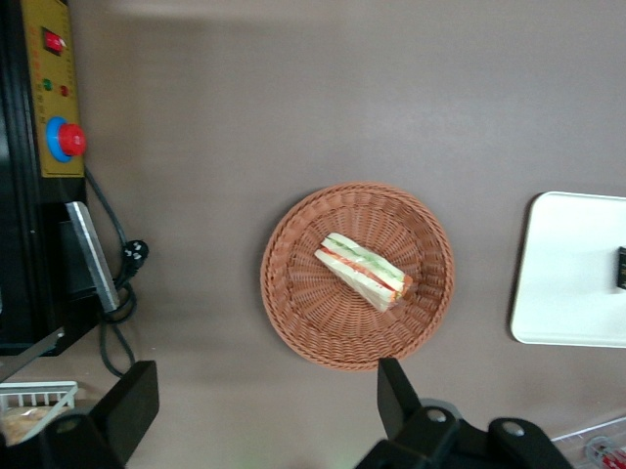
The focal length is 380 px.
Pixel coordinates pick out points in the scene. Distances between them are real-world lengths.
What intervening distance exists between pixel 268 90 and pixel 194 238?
0.840 ft

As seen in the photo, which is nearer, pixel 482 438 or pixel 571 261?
pixel 482 438

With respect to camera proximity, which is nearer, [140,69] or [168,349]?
[140,69]

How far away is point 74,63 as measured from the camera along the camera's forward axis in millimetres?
541

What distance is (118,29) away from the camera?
54.3 cm

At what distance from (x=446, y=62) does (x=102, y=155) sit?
545 millimetres

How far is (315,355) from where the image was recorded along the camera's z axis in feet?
1.93

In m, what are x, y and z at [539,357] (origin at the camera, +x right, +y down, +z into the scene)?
(0.402, 0.212, 0.677)

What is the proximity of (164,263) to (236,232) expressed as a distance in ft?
0.41

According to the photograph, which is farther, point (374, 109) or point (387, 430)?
point (374, 109)

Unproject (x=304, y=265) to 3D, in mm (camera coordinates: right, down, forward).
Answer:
(-18, 41, 607)

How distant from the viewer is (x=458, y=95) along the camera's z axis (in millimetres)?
592

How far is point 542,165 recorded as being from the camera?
24.44 inches

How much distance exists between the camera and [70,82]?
525 millimetres

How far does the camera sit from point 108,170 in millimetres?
572

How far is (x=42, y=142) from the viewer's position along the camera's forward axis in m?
0.46

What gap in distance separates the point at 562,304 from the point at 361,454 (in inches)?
17.62
